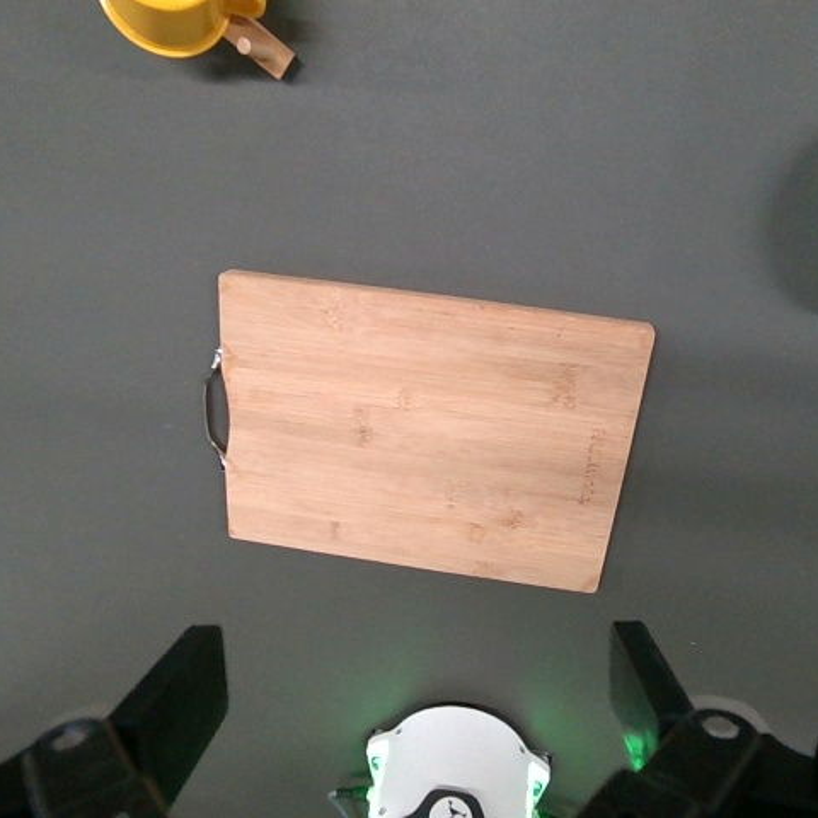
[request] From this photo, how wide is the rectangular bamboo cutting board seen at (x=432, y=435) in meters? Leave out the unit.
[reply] 0.328
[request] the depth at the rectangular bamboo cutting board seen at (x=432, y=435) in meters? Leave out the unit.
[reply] 0.531
